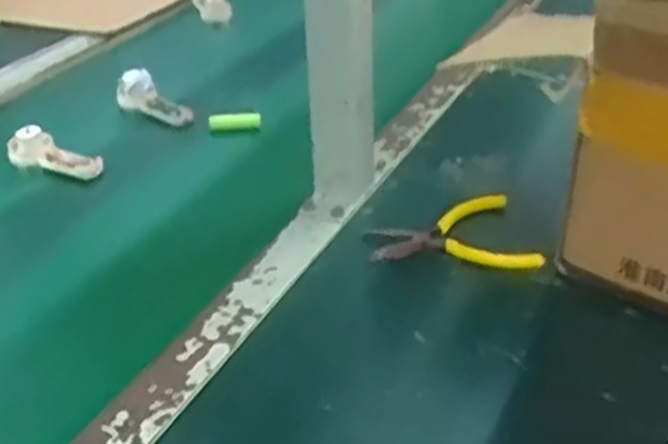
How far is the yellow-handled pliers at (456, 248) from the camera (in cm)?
61.4
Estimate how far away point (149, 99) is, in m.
0.825
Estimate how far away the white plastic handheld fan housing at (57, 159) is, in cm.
74.9
